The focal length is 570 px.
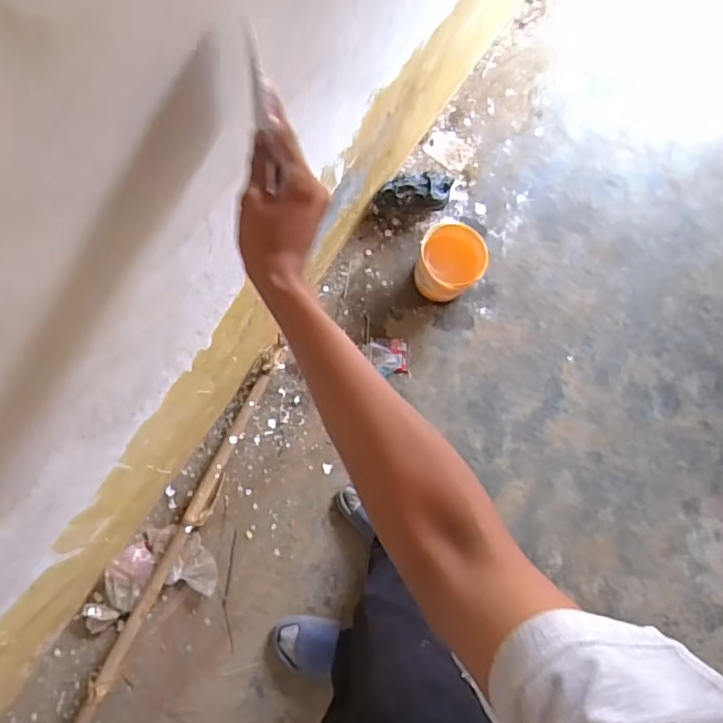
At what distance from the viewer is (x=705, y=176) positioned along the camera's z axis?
1.538m

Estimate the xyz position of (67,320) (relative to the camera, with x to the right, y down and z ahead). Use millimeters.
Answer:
(-275, -38, 537)

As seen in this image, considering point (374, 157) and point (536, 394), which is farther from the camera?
point (536, 394)

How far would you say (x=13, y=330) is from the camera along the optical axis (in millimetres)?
470

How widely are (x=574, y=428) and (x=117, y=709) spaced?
1237 millimetres

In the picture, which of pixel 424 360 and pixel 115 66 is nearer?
pixel 115 66

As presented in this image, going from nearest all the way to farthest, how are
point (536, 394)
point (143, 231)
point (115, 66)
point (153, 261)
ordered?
1. point (115, 66)
2. point (143, 231)
3. point (153, 261)
4. point (536, 394)

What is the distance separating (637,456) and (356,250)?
0.897 metres

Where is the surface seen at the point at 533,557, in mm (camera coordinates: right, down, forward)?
(430, 488, 1433)

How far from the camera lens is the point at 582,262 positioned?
4.939 ft

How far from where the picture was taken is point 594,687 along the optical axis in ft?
0.827

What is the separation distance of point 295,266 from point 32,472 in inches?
16.73

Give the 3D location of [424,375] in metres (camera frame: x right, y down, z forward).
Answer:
(0.162, 0.035, 1.473)

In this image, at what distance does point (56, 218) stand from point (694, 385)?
1.484m

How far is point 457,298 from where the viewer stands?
147.1 cm

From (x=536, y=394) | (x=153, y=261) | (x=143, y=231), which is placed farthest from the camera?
(x=536, y=394)

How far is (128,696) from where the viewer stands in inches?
49.91

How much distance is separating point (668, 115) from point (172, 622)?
181.5 cm

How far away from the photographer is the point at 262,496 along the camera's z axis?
137.3 cm

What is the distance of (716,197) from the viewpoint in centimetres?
153.7

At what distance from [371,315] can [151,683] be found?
99.2cm

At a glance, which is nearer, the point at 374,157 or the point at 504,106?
the point at 374,157

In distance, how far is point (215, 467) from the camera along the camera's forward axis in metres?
1.358
